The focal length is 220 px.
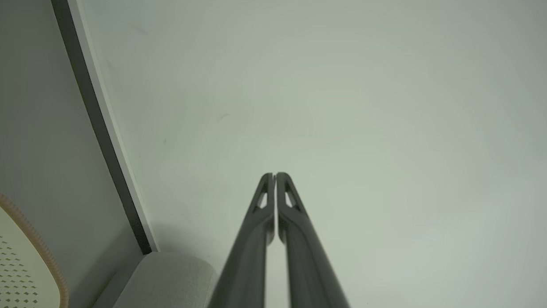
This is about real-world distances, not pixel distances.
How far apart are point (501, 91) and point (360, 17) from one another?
16.46 inches

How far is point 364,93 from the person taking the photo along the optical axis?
1.826ft

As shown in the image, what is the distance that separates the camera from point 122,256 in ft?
2.271

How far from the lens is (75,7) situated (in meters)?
0.461

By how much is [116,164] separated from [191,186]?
234 millimetres

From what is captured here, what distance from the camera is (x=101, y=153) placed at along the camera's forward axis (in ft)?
2.020

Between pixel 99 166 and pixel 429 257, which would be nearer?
pixel 99 166

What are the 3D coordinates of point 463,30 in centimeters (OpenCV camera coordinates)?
(43.3, -28.3, 48.8)

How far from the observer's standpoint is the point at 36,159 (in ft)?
1.404

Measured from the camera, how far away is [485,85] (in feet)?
1.753

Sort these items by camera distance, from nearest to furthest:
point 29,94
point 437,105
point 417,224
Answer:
point 29,94 < point 437,105 < point 417,224

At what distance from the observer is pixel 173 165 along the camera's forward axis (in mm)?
648

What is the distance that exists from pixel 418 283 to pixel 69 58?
139.2cm

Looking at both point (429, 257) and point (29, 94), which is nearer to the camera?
point (29, 94)

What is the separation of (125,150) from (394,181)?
32.15 inches

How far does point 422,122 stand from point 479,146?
196mm

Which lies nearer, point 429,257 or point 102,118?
point 102,118

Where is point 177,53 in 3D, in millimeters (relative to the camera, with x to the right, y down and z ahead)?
(-230, -241, 516)

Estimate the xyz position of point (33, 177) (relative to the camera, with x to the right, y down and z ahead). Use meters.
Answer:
(-0.506, 0.048, 0.421)

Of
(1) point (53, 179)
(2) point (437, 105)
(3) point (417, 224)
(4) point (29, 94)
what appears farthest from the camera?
(3) point (417, 224)

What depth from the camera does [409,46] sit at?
1.665 feet

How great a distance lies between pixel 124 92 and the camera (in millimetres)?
555

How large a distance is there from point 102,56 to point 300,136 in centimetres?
53.9
